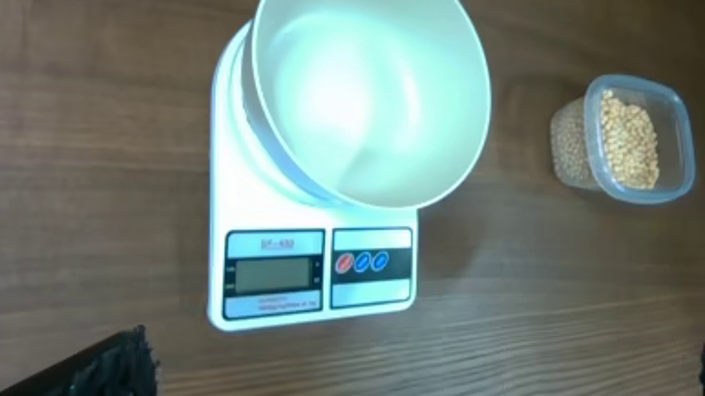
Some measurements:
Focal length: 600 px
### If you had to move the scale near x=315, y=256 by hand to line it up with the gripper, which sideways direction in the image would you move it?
Right

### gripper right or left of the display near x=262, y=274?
Right

